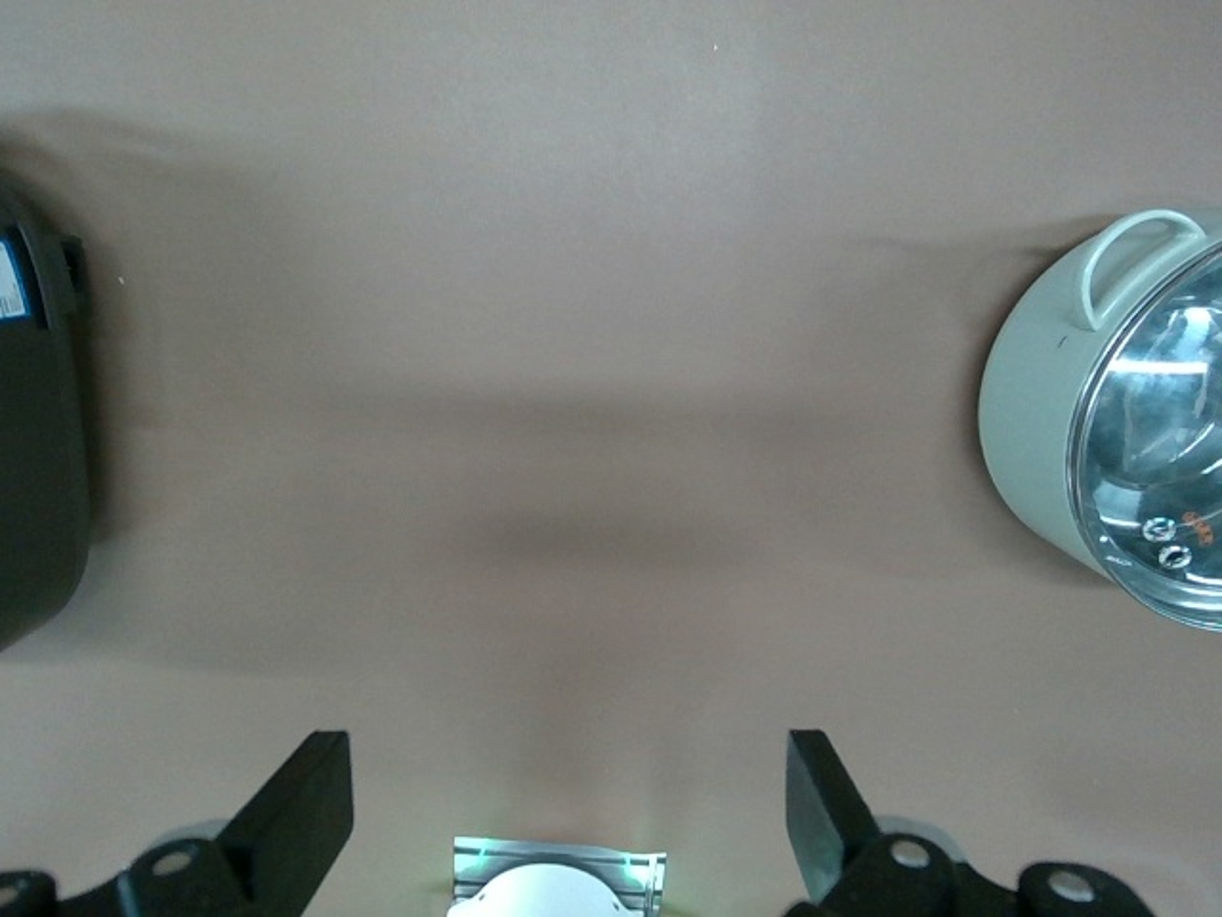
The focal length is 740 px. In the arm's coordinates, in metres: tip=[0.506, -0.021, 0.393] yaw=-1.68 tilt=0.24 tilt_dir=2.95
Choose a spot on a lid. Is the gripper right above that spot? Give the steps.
Lid: at (1165, 524)
Spot straight below the gripper: (611, 374)
Offset right in the picture ≈ 0.340 m
Offset up in the picture ≈ -0.074 m
Picture right, in the arm's axes = (cos(yaw), sin(yaw)) = (cos(-1.68), sin(-1.68)) = (-0.109, -0.994)
Picture up, in the arm's axes = (-sin(yaw), cos(yaw)) = (0.994, -0.109)
Move = offset right × picture right + offset up × picture up = 0.340 × (-0.109, -0.994) + (-0.074) × (0.994, -0.109) = (-0.111, -0.330) m
Goal = tip + move = (0.506, -0.021) + (-0.111, -0.330) = (0.395, -0.351) m
Length of the move = √((-0.111)² + (-0.330)²) = 0.348 m
Lined up (within 0.02 m)? 0.348 ≥ 0.02, so no
